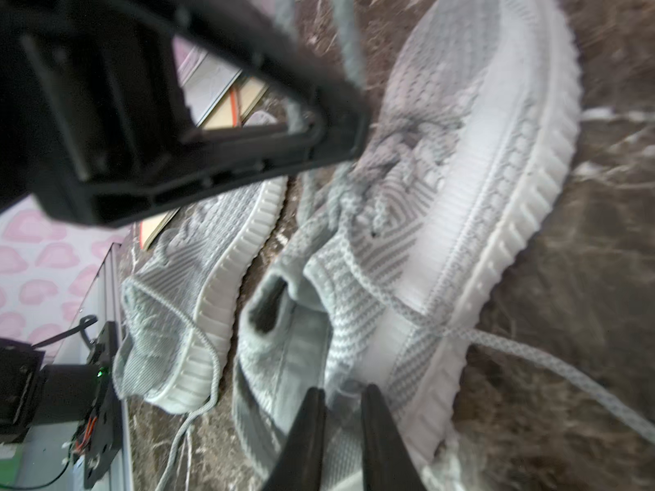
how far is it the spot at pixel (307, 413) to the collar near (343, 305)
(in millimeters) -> roughly 32 mm
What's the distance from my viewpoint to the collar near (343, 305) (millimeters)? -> That's 94 mm.
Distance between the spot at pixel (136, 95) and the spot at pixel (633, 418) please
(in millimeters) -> Looks like 171 mm.
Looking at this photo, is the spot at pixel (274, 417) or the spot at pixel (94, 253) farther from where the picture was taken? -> the spot at pixel (94, 253)
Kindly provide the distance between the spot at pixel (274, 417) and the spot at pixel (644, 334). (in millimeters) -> I'd say 135 mm.
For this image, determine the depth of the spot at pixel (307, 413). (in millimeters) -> Somewhere near 78 mm.
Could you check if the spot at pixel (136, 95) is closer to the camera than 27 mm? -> No.
